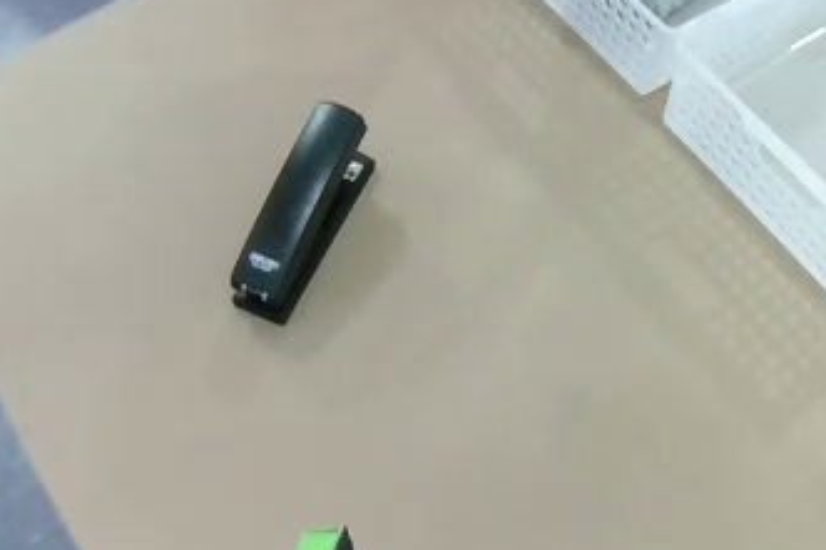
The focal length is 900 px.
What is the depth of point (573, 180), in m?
0.56
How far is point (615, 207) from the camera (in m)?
0.55
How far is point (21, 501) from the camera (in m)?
1.24
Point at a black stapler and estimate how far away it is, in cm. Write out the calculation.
Location: (322, 177)
Opposite edges: (249, 310), (357, 116)
Span in pixels = √((357 - 249)² + (310 - 116)²) = 222 px
Actual span ≈ 11.9 cm
Distance = focal length × actual span / span in pixels = 900 × 11.9 / 222 = 48.2 cm
